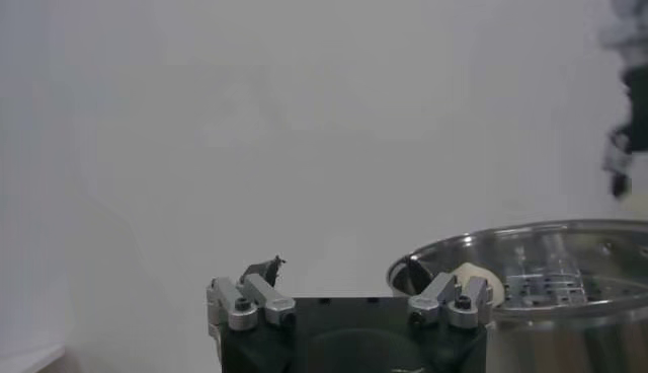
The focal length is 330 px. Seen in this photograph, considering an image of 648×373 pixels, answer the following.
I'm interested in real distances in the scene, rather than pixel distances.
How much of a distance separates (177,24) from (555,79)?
788 millimetres

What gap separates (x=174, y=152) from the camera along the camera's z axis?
66.2cm

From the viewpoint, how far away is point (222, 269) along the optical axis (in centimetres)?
68.0

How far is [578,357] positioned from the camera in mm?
230

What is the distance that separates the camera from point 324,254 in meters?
0.691

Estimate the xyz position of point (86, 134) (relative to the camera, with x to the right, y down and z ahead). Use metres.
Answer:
(-0.469, -0.105, 0.647)

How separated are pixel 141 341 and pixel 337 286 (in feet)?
1.373

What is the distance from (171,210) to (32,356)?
37.7 centimetres

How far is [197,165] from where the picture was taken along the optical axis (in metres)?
0.666

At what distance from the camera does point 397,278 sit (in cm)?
40.7

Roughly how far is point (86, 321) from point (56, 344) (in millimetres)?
74

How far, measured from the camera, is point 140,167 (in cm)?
65.9

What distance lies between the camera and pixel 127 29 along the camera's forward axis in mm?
641

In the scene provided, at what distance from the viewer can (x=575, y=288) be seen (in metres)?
0.416

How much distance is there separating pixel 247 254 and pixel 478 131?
0.543 metres

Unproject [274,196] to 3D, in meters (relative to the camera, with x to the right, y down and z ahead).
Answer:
(-0.103, 0.017, 0.679)

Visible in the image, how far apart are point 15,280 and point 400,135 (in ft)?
2.690

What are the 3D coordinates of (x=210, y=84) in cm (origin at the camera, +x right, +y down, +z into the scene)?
(-23.0, -20.5, 66.0)
